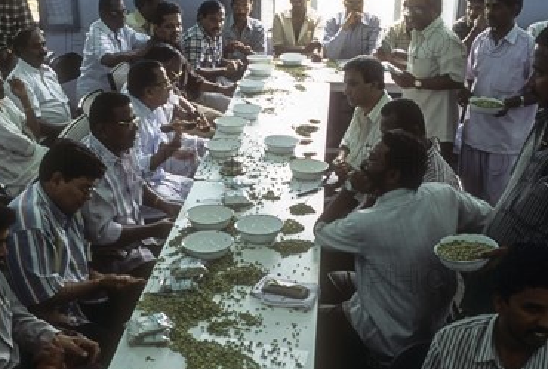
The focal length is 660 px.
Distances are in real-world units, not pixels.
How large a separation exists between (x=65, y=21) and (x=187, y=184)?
433 centimetres

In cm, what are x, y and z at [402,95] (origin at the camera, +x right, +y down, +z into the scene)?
(113, -79, 605)

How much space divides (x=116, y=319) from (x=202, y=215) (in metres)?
0.69

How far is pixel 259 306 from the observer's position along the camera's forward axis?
8.93ft

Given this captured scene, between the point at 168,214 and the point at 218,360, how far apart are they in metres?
2.02

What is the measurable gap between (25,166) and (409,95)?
2996mm

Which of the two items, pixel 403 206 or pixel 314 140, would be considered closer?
pixel 403 206

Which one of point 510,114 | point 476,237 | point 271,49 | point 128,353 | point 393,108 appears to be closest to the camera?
point 128,353

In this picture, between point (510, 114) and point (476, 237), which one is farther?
point (510, 114)

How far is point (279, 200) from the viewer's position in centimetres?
373

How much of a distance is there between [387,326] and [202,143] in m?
2.64

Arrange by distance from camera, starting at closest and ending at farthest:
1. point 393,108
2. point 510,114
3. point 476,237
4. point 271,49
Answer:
point 476,237 < point 393,108 < point 510,114 < point 271,49

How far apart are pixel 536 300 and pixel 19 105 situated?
396cm

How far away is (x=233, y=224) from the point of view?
11.2 feet

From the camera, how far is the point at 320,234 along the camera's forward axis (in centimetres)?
304

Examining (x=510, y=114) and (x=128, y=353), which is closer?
(x=128, y=353)

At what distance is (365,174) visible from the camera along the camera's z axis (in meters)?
3.01

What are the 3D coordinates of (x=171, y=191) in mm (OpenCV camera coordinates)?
(-717, 51, 4539)

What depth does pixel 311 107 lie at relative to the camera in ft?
17.6

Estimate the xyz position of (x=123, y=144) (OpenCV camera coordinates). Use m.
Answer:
(-0.86, -0.23, 3.71)

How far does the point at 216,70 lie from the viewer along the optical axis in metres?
6.53

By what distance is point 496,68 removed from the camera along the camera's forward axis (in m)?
5.11

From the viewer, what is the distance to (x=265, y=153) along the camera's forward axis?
175 inches
